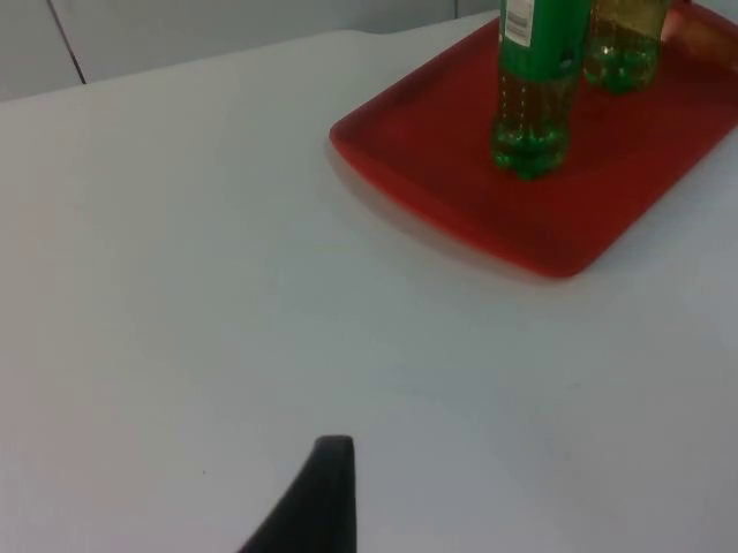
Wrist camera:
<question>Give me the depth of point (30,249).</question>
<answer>Roughly 56.3 cm</answer>
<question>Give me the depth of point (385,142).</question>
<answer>Roughly 62.2 cm</answer>
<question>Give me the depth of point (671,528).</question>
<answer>Roughly 39.4 cm</answer>
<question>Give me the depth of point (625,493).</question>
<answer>Roughly 40.8 cm</answer>
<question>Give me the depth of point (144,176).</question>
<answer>Roughly 61.3 cm</answer>
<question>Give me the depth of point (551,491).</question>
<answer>Roughly 41.1 cm</answer>
